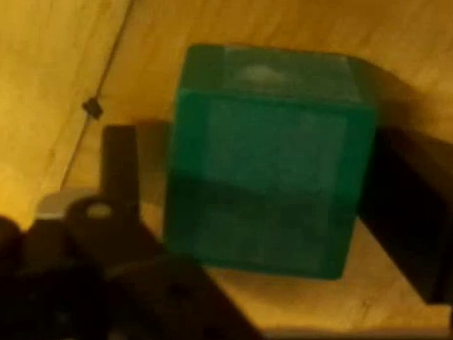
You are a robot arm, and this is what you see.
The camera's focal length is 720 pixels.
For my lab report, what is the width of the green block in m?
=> 0.038
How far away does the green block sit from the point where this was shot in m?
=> 0.142
